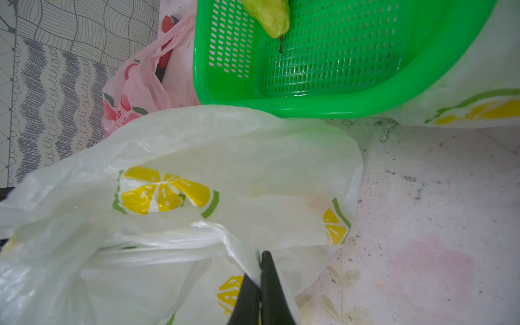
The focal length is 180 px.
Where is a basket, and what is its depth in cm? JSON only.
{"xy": [367, 52], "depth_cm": 20.3}
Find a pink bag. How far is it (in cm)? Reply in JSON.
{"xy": [134, 93], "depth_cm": 36.3}
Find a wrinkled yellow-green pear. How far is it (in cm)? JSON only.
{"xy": [269, 11], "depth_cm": 23.8}
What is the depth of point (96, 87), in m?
0.486
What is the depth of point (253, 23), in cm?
28.6
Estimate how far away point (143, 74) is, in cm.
38.5
